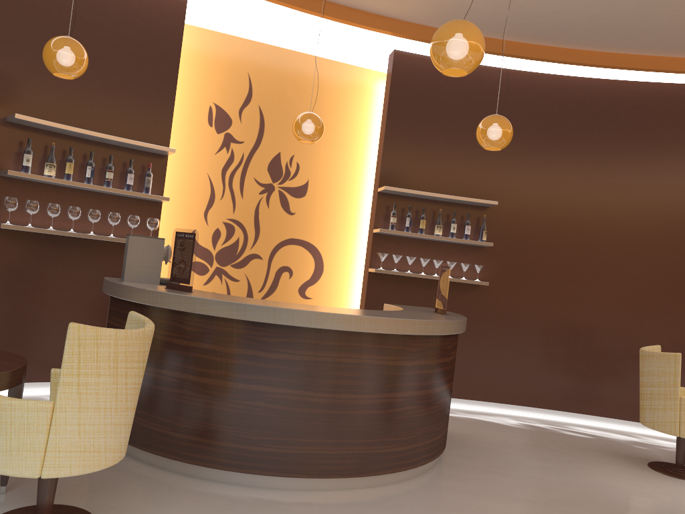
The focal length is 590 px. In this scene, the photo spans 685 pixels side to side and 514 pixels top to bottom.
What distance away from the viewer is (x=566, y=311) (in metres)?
6.53

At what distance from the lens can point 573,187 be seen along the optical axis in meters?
6.57

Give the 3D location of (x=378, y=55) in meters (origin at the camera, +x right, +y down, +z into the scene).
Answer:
(0.42, -2.34, 6.87)

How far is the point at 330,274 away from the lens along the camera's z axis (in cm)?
704

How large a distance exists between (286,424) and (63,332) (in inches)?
106

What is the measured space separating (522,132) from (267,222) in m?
3.02

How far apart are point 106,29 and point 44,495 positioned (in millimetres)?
4069

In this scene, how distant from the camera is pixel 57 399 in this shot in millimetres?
2466

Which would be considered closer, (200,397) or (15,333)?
(200,397)

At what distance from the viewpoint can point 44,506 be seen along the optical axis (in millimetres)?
2760

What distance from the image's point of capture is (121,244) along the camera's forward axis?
543 cm

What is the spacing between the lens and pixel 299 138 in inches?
215

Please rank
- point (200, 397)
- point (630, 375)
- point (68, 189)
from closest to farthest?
point (200, 397), point (68, 189), point (630, 375)

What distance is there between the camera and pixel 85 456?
257cm

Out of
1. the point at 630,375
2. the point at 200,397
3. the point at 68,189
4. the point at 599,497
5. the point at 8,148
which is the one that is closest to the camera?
the point at 200,397

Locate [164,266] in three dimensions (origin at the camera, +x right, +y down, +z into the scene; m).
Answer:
(-1.92, 0.10, 6.38)

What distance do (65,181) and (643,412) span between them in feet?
17.1

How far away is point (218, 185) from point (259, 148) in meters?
0.62

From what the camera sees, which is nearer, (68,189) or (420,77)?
(68,189)

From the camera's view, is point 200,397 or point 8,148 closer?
point 200,397

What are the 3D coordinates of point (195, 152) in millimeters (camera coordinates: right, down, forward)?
(-1601, -1134, 6467)

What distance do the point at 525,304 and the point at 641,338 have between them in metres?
1.26

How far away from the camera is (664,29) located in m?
5.66
